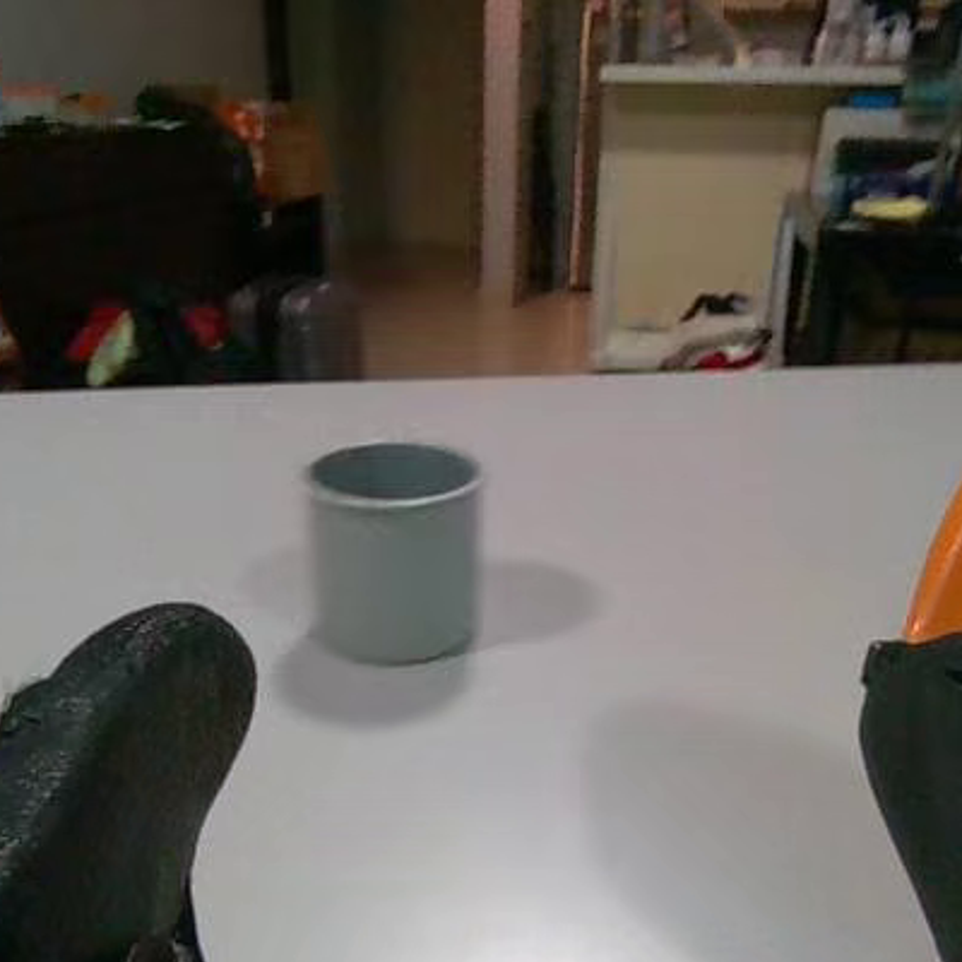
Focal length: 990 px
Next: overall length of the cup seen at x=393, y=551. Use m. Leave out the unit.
0.100
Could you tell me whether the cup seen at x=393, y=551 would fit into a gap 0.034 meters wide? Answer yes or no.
No.
